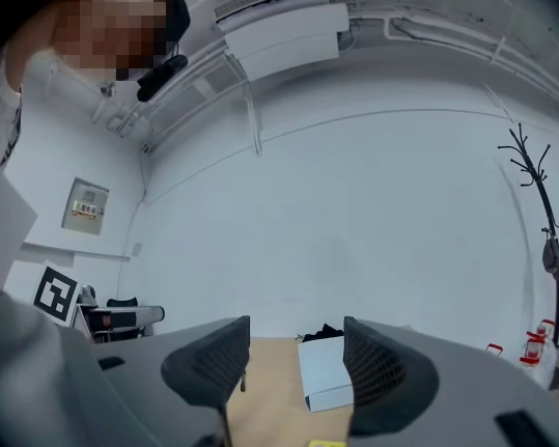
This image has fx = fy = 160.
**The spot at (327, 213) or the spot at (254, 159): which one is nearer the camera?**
spot at (327, 213)

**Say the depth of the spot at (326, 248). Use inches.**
31.6

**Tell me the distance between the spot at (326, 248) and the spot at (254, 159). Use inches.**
32.9

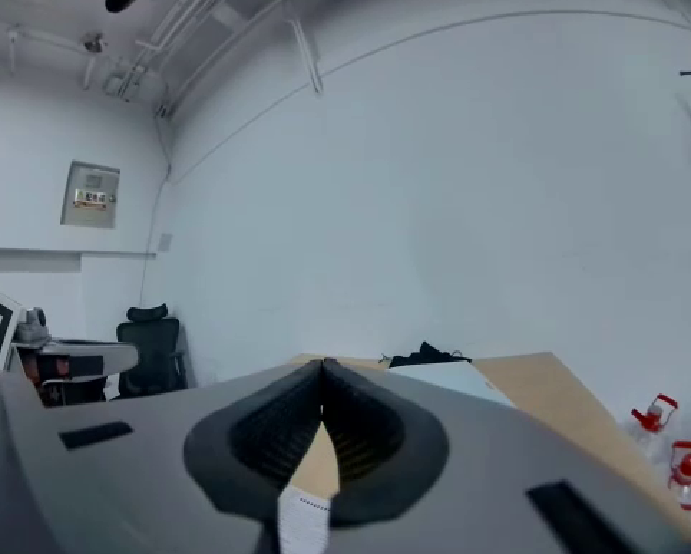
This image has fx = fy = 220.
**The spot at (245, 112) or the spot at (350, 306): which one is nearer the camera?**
spot at (350, 306)

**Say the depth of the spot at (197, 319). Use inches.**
54.2

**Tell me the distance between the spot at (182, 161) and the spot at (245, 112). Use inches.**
34.1

